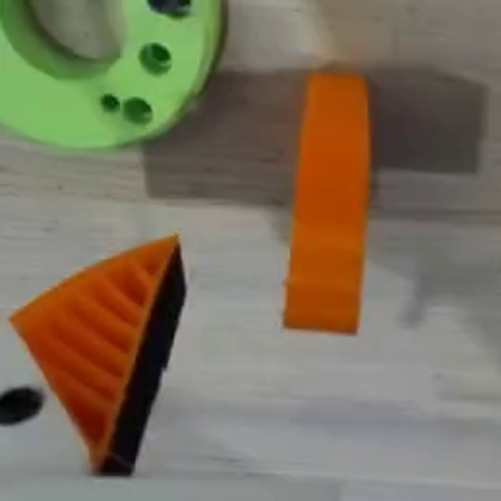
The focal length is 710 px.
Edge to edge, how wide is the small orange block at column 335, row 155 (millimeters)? 19 mm
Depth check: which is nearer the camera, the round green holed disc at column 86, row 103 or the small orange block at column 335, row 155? The small orange block
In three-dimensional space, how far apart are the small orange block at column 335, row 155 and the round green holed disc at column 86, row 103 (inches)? 3.4 in
